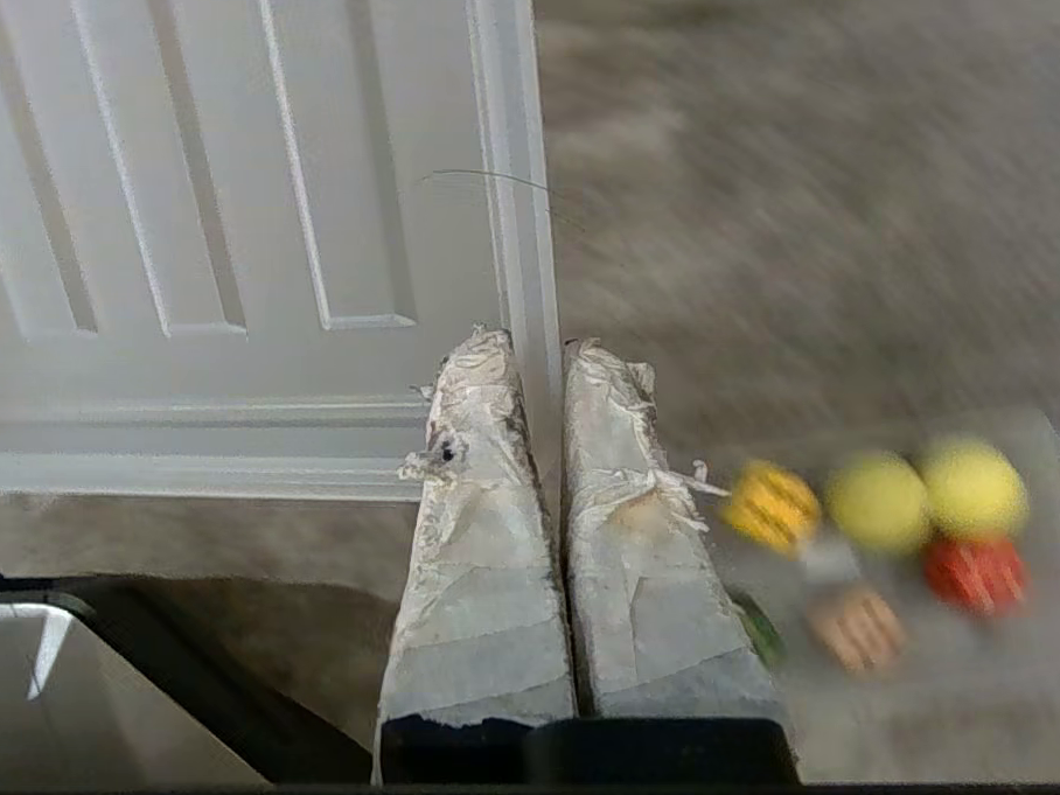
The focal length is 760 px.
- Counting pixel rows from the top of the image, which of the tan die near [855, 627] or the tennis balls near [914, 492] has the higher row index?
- the tan die
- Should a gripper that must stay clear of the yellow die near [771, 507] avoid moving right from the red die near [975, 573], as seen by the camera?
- no
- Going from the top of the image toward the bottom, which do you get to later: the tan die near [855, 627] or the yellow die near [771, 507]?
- the tan die
